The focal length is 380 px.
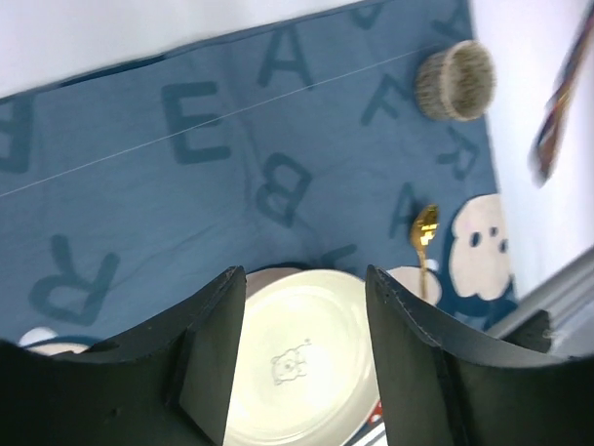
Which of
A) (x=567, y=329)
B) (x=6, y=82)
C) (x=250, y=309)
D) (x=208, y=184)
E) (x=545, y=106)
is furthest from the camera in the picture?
(x=567, y=329)

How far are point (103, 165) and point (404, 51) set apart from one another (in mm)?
283

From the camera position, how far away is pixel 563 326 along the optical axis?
0.575 meters

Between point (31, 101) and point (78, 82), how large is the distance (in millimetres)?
30

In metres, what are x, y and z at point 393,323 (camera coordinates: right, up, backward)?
(0.026, -0.027, -0.100)

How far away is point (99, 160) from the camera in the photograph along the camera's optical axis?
262 mm

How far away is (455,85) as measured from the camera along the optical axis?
0.393m

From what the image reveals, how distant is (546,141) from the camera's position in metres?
0.485

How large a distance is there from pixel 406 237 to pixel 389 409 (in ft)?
1.015

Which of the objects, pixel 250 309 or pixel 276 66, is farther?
pixel 250 309

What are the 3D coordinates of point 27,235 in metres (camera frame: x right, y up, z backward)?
(-0.178, -0.008, -0.251)

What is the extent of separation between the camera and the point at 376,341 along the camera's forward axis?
0.124 m

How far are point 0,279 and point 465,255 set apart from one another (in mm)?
440

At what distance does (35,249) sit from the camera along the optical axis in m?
0.254

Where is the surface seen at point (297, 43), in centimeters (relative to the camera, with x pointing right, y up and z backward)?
(0.1, 14.7, -31.2)

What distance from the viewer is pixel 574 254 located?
0.560 metres

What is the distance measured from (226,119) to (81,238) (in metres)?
0.136

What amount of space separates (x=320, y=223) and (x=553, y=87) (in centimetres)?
36.9

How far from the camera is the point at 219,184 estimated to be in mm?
302

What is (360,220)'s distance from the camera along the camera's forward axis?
0.369 meters

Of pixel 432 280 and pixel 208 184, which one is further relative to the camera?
pixel 432 280

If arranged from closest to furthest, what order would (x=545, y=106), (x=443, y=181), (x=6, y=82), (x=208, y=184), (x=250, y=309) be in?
(x=6, y=82) < (x=208, y=184) < (x=250, y=309) < (x=443, y=181) < (x=545, y=106)

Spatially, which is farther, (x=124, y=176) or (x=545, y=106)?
(x=545, y=106)
